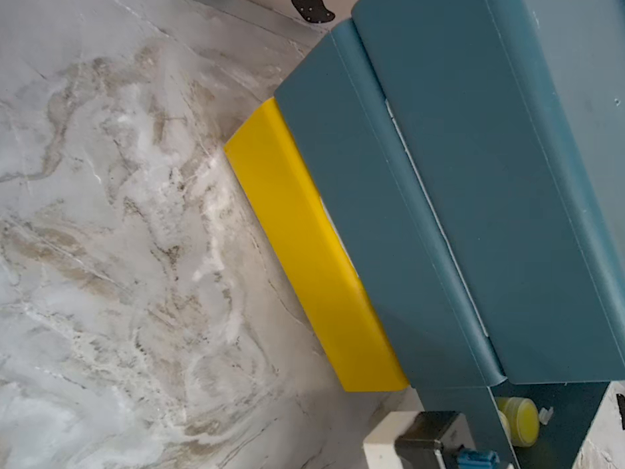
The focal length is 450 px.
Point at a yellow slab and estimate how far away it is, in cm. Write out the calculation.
Location: (263, 154)
Edge pixels: (247, 121), (377, 390)
Span in the image = √((377 − 247)² + (390 − 121)²) = 299 px
Actual span ≈ 19.8 cm
Distance from the camera = focal length × actual span / span in the image = 450 × 19.8 / 299 = 29.8 cm
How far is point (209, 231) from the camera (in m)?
0.319
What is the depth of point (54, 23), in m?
0.280
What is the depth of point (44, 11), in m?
0.277
